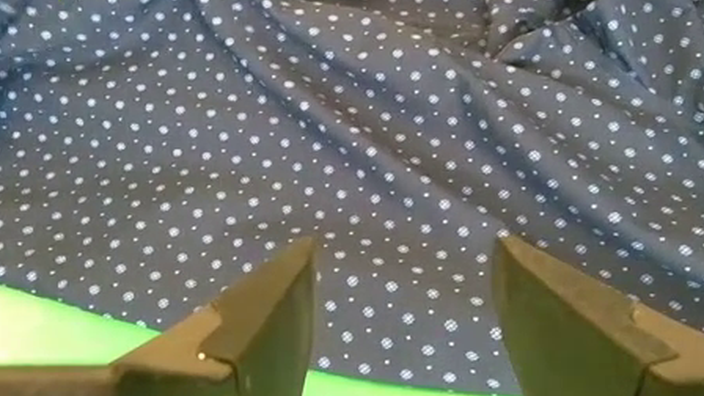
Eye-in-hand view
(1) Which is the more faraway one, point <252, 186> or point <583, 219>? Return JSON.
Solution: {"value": "point <252, 186>"}
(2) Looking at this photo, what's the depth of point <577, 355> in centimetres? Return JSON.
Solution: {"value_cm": 7.6}
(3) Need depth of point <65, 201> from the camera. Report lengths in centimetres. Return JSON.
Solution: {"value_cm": 28.1}
